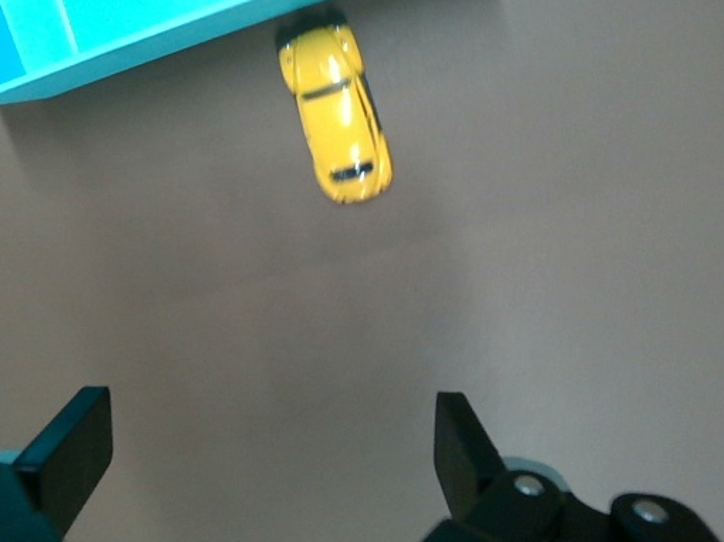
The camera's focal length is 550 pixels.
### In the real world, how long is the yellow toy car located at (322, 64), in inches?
4.2 inches

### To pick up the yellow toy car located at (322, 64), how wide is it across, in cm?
4.3 centimetres

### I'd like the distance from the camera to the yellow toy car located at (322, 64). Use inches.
12.5 inches

